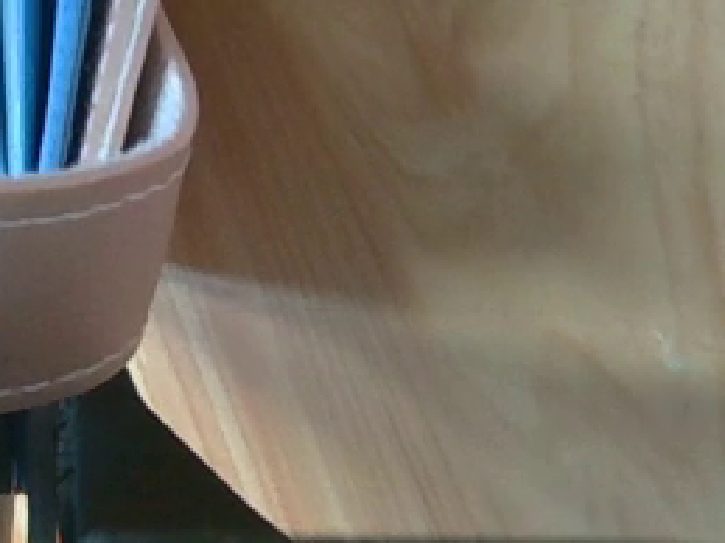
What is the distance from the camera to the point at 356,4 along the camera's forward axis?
0.430 ft

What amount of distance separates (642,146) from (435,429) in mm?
46

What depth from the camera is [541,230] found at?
0.425 feet

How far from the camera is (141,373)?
181 millimetres

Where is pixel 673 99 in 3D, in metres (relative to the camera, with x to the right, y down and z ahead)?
(0.027, -0.016, 0.116)

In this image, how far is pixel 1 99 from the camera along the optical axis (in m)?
0.10

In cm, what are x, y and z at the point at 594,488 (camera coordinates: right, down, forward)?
(2.3, 2.3, 13.9)

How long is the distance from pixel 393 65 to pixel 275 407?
0.06 m

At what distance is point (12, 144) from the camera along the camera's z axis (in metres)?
0.10

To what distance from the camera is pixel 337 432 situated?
6.30 inches

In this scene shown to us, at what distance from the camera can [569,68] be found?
0.393 ft

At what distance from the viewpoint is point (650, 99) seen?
0.383 ft

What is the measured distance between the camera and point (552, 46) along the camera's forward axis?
12.0cm

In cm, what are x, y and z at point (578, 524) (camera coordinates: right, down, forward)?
(2.2, 2.7, 14.3)
